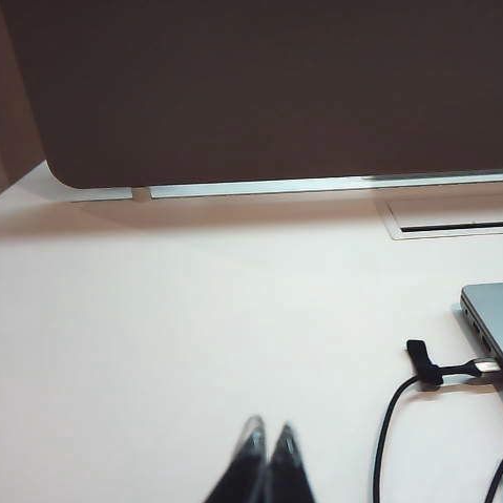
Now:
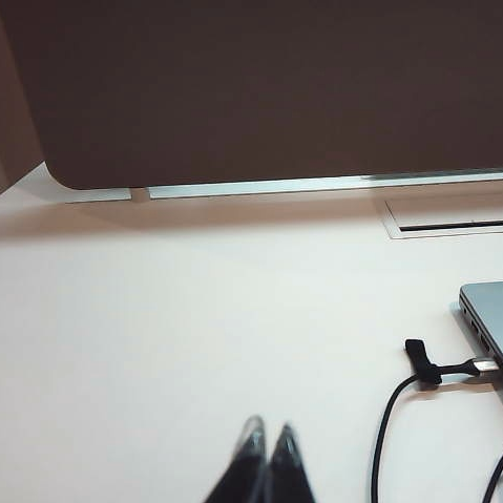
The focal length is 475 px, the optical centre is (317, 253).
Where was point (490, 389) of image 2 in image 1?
[492, 389]
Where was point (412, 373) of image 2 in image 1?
[413, 373]
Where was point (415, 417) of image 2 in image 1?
[416, 418]
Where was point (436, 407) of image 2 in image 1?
[437, 408]
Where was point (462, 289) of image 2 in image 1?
[463, 290]
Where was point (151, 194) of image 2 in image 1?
[152, 194]
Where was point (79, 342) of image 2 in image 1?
[79, 341]
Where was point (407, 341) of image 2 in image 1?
[409, 342]
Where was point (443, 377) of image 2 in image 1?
[444, 378]
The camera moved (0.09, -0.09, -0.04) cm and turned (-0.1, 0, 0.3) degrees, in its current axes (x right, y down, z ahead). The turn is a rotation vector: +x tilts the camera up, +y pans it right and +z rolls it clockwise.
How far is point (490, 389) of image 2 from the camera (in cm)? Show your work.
In image 1: (492, 389)
Lens distortion: small
With the camera's turn undone = (492, 389) rotated by (0.1, 0, -0.3) degrees = (493, 387)
Disparity in x = 493 - 490 = 3 px, too small to triangulate
Depth ≈ 31.8 cm
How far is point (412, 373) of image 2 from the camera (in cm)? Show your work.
In image 1: (413, 373)
Lens distortion: small
With the camera's turn undone = (413, 373) rotated by (0.1, 0, -0.3) degrees = (414, 372)
Disparity in x = 414 - 412 = 2 px, too small to triangulate
Depth ≈ 33.3 cm
